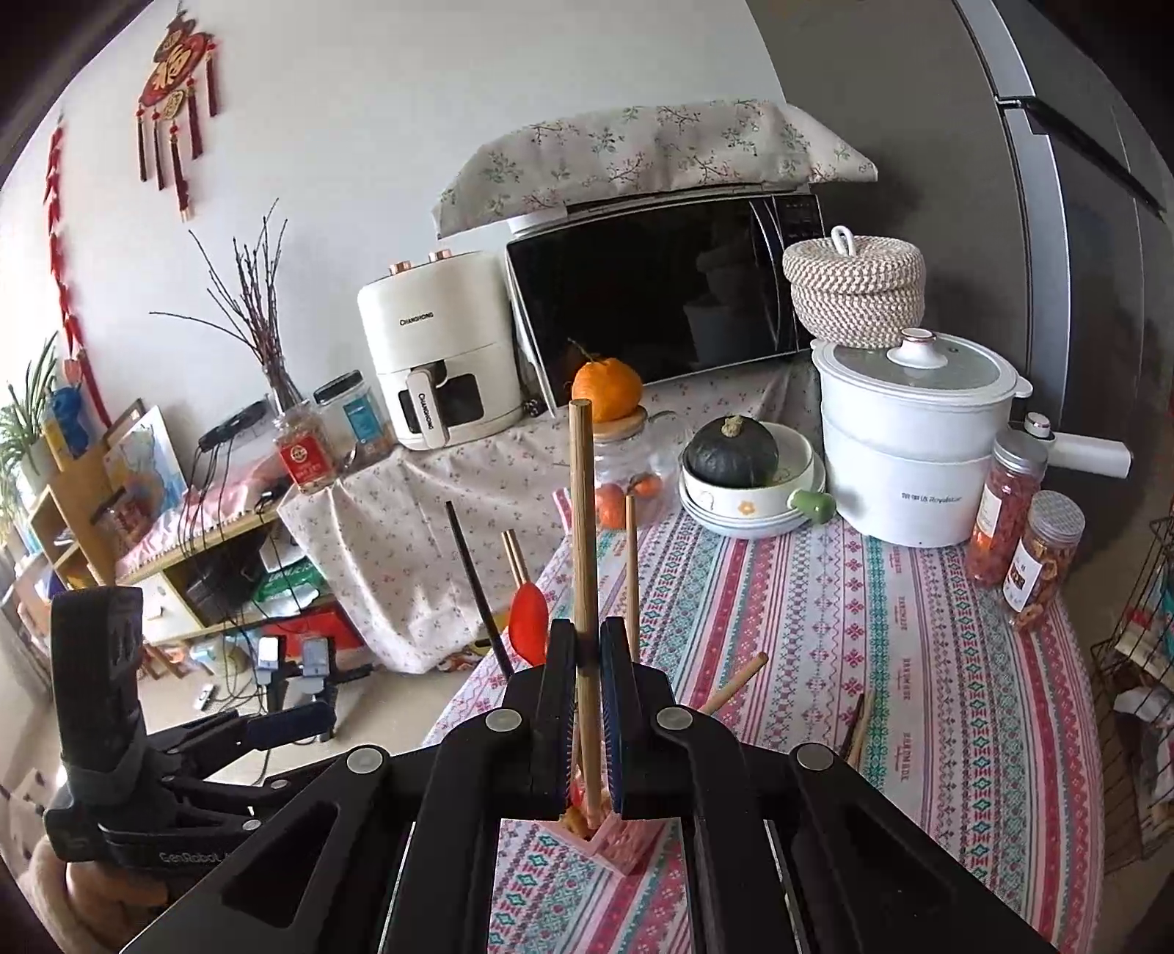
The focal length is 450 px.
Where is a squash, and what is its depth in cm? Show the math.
Location: (731, 452)
Endpoints: (684, 452), (778, 452)
Size in the image = 778 − 684 = 94 px
True size ≈ 10.3 cm
Depth = focal length × true size ÷ size in the image = 450 × 10.3 ÷ 94 = 49.3 cm
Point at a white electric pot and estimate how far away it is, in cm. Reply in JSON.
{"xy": [915, 415], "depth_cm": 30.6}
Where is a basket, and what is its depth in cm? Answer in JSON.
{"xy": [858, 289], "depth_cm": 33.9}
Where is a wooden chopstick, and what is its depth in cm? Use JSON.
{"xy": [580, 492], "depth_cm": 13.0}
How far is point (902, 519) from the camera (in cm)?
37.0
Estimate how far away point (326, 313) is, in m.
0.769
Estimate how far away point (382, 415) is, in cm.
70.7
